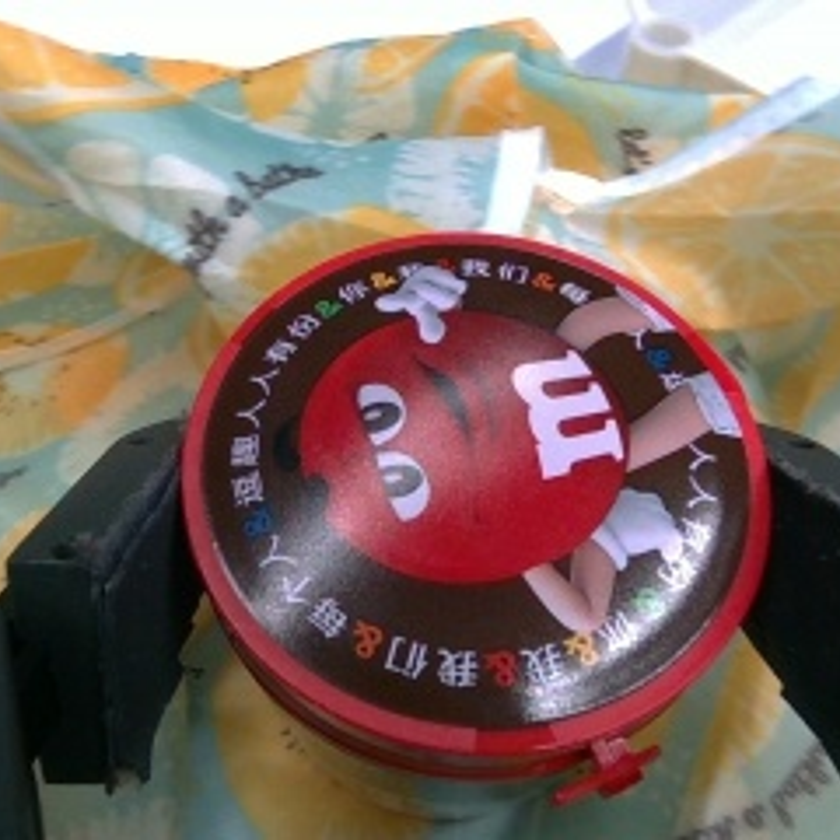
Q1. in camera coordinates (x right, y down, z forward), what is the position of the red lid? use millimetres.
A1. (9, 5, 77)

